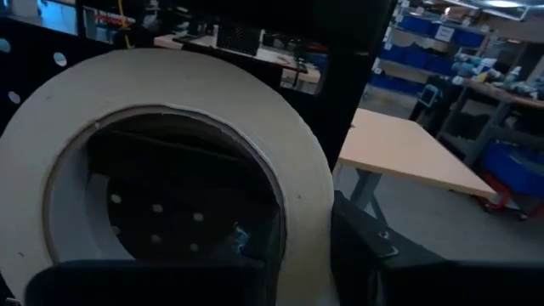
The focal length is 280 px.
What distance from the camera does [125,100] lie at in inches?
3.47

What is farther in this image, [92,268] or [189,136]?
[189,136]

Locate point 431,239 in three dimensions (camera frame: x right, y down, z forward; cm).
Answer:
(113.7, 61.7, 201.3)

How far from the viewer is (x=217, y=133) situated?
97mm

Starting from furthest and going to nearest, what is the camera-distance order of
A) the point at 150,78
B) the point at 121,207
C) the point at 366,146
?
the point at 366,146, the point at 121,207, the point at 150,78

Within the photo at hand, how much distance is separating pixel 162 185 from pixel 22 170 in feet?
0.143

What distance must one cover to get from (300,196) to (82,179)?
83mm

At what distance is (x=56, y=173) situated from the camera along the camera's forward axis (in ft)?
0.306

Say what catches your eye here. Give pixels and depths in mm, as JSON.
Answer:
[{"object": "white tape roll", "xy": [170, 145], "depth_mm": 99}]

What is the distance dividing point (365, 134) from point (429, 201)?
1631 mm

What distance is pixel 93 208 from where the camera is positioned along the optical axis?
113 mm

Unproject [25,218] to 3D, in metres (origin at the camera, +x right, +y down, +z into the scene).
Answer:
(-0.085, 0.022, 0.094)

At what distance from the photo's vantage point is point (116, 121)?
90mm

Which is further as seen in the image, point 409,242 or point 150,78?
point 150,78

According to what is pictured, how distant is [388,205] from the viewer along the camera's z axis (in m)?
2.287

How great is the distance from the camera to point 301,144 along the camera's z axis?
3.69 inches

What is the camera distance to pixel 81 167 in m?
0.102
